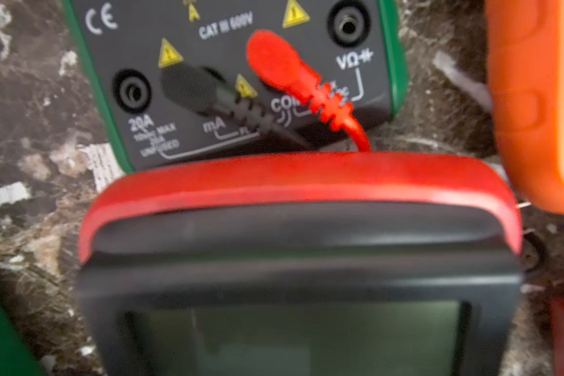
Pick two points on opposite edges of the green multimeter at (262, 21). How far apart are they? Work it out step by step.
Real size ~ 7.6 cm
Edge pixels: (79, 46), (394, 4)
Size in the image = sqrt((394 - 79)**2 + (46 - 4)**2) = 318 px
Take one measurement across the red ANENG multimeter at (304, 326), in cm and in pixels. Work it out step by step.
Real size ~ 7.5 cm
Edge pixels: (89, 326), (508, 326)
Size in the image = 508 - 89 = 419 px
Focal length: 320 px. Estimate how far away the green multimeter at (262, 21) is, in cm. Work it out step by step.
Depth = focal length * real size / size in the image = 320 * 7.6 / 318 = 7.6 cm
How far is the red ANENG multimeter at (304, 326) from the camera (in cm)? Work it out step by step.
Depth = focal length * real size / size in the image = 320 * 7.5 / 419 = 5.7 cm
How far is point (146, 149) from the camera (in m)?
0.083
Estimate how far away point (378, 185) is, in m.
0.055
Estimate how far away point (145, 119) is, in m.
0.081
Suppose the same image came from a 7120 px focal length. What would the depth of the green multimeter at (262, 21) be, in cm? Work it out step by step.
Depth = focal length * real size / size in the image = 7120 * 7.6 / 318 = 170.2 cm
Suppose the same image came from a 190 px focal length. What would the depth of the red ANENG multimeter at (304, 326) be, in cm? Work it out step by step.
Depth = focal length * real size / size in the image = 190 * 7.5 / 419 = 3.4 cm
